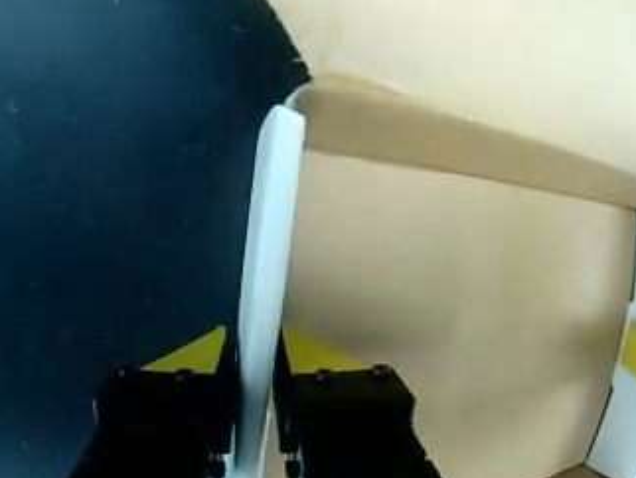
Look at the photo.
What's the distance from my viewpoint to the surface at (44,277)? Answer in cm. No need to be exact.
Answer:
about 10 cm
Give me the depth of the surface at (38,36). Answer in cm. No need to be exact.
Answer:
about 9 cm
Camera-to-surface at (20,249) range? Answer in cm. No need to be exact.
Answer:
about 10 cm
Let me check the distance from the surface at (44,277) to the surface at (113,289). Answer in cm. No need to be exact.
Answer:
about 2 cm
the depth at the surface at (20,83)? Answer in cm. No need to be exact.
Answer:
about 9 cm
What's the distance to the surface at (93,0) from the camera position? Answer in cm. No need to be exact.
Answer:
about 10 cm
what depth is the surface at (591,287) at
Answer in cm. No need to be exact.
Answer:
about 16 cm
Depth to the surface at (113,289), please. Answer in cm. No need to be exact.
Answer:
about 10 cm
